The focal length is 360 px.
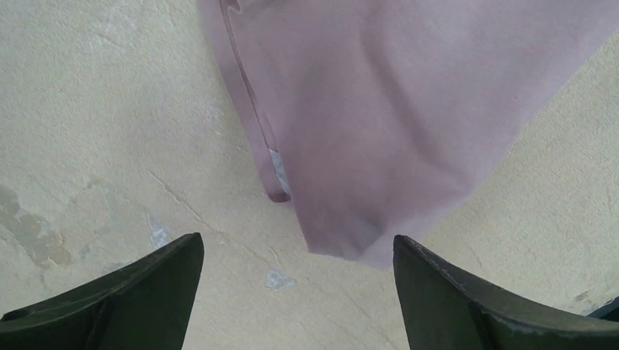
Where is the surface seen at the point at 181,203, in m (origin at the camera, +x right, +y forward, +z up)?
(-0.067, 0.190, -0.015)

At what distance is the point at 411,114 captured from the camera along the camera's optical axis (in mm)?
164

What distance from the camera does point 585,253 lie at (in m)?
0.203

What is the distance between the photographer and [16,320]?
0.222 feet

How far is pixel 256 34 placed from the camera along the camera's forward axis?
0.148 metres

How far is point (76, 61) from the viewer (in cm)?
15.5

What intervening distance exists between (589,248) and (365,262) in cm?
12.8

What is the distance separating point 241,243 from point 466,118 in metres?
0.132

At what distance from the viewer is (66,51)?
6.02 inches

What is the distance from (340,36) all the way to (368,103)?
0.101ft

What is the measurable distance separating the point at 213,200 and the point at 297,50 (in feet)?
0.287

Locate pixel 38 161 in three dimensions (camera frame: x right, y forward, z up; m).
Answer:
(-0.133, 0.179, 0.006)

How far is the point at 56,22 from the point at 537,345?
0.187 m

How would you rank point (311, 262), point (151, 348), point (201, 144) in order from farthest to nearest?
1. point (311, 262)
2. point (201, 144)
3. point (151, 348)

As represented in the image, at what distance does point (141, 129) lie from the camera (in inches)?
6.68

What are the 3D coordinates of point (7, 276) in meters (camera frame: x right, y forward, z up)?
(-0.182, 0.218, -0.061)

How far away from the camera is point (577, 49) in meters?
0.148

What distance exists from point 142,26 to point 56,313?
0.117 m

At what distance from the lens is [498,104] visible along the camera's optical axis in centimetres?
16.1

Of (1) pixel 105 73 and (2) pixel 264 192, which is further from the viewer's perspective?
(2) pixel 264 192

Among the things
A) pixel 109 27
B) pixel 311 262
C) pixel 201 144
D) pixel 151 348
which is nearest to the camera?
pixel 151 348

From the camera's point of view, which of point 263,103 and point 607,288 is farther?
point 607,288
